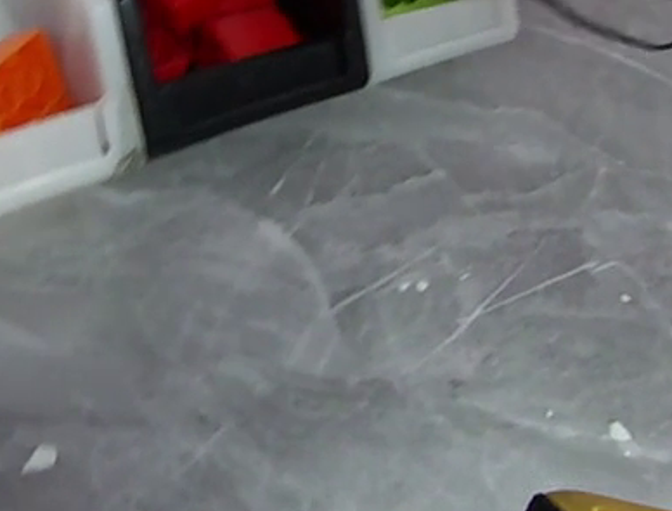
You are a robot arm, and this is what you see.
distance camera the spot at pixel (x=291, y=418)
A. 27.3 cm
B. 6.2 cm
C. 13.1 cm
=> A
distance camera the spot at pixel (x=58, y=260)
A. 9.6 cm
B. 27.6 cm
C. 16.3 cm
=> B
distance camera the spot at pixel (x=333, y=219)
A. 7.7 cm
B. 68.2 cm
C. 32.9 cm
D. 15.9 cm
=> C
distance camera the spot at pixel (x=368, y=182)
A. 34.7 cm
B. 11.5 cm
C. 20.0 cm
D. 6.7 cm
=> A
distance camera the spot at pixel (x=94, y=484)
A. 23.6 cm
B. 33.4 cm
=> A
